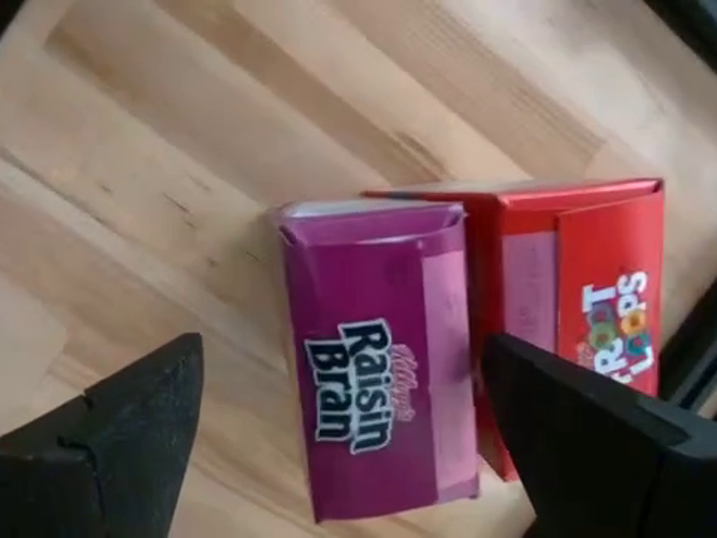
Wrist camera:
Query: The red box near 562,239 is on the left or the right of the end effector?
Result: right
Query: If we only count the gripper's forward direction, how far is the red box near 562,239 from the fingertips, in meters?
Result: 0.008
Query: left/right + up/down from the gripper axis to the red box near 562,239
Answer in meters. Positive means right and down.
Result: (0.047, -0.024)
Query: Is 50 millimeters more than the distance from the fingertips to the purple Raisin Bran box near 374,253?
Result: Yes
